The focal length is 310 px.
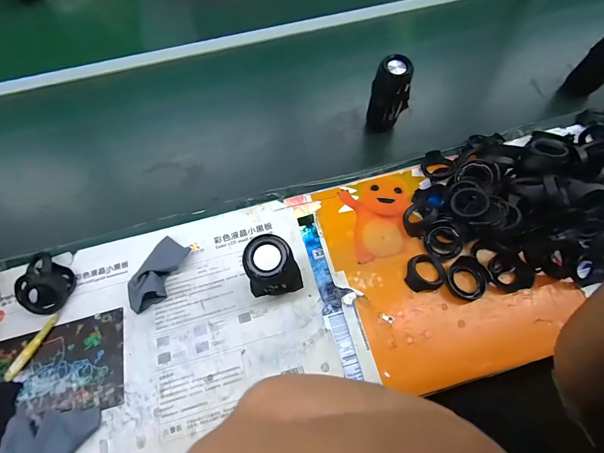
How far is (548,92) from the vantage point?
736mm

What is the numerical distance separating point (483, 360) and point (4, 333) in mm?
757

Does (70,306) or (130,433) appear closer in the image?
(130,433)

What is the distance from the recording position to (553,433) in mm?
386

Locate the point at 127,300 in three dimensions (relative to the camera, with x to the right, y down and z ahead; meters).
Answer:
(-0.293, 0.125, 0.515)

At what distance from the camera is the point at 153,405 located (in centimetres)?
44.4

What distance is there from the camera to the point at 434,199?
0.56m

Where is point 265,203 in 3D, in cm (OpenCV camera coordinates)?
(-7.0, -4.4, 59.0)

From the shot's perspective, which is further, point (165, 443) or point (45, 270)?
point (45, 270)

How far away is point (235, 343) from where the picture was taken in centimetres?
47.9

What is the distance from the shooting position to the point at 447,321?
0.48 metres

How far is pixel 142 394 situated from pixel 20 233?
3.786ft

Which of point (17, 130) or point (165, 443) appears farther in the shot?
point (17, 130)

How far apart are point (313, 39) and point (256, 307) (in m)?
0.77

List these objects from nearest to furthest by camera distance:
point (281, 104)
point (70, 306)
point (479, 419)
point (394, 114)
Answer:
point (479, 419)
point (70, 306)
point (394, 114)
point (281, 104)

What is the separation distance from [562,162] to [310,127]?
2.198ft

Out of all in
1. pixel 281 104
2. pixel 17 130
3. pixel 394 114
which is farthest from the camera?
pixel 17 130

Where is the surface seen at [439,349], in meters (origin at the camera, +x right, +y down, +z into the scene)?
(0.207, 0.185, 0.460)

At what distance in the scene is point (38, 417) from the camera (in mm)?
435

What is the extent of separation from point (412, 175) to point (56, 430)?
27.86 inches

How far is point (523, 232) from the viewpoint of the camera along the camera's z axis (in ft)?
1.66

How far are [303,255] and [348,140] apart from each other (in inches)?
13.02

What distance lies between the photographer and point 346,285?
0.51 metres
